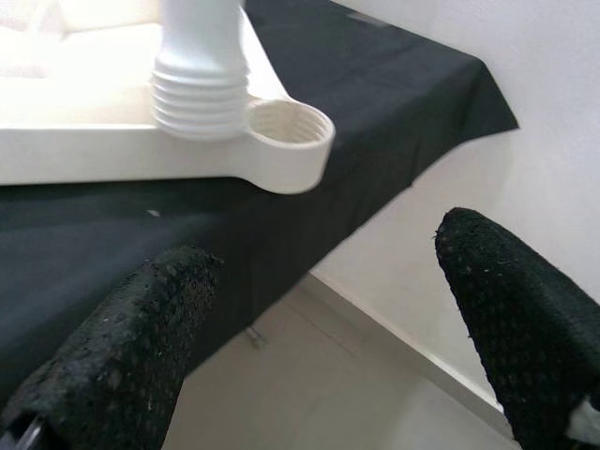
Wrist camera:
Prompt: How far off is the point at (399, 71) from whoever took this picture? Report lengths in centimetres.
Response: Approx. 41.0 centimetres.

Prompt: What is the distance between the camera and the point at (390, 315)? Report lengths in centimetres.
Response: Approx. 86.9 centimetres.

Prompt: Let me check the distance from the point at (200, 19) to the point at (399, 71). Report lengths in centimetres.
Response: Approx. 29.1 centimetres.

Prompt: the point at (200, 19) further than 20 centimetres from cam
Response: No.

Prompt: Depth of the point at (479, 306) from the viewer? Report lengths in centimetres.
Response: Approx. 8.0 centimetres.

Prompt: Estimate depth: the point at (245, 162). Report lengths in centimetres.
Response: Approx. 22.7 centimetres.

